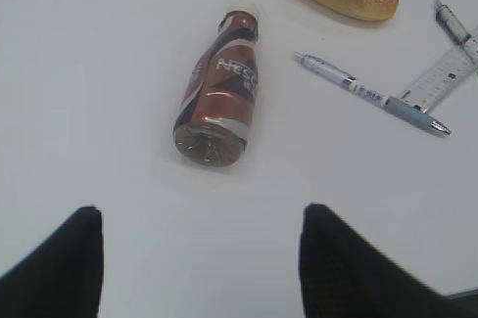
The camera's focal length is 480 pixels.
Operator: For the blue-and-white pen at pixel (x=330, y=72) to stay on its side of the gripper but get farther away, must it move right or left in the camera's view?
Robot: right
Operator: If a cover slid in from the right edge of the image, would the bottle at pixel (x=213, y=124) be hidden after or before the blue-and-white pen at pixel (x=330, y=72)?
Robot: after
